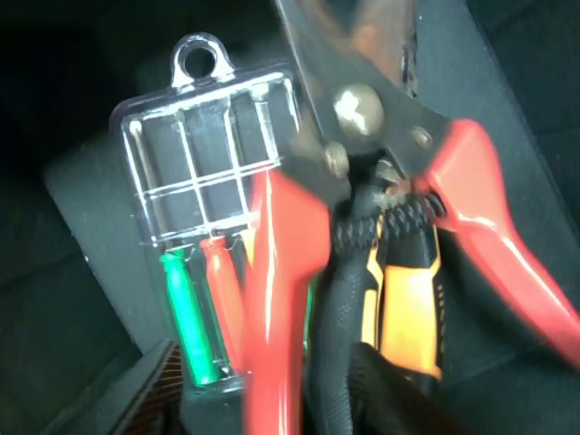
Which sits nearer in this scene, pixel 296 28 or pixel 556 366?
pixel 296 28

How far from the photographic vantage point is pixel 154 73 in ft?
0.490

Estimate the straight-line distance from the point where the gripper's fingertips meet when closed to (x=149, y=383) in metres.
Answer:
0.032

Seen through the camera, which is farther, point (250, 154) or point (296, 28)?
point (250, 154)

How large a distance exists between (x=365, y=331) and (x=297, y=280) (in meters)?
0.037

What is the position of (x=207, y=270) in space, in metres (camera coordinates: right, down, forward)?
(-0.031, 0.020, 0.145)

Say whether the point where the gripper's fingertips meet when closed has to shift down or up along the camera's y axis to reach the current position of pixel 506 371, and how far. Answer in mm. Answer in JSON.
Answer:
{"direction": "down", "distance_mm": 24}

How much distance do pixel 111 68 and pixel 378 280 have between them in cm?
12.7

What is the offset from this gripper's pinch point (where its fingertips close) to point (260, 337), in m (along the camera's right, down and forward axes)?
(-0.001, -0.007, -0.006)

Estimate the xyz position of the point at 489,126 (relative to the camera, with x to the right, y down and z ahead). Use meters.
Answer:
(0.074, -0.034, 0.150)

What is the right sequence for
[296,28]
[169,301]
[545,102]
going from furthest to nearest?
[169,301] > [545,102] > [296,28]

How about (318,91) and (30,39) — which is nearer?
(318,91)

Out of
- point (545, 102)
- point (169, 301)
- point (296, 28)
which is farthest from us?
point (169, 301)

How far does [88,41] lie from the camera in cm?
14.7

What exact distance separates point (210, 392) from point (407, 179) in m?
0.110

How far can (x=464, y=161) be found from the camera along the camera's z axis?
4.09 inches

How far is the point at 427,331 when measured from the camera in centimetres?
13.0

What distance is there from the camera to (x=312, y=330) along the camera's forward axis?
0.117m

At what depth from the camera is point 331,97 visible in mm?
95

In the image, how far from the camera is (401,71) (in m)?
0.105

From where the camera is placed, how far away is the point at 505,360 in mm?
159

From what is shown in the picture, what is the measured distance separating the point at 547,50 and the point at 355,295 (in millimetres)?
95

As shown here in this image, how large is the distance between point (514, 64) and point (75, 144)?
16.6cm

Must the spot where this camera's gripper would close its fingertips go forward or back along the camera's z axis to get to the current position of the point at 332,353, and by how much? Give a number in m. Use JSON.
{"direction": "forward", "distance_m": 0.020}

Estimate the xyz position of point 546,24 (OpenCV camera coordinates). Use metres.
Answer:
(0.075, -0.057, 0.119)

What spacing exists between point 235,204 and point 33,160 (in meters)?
0.086

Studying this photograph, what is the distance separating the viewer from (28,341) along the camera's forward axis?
0.375ft
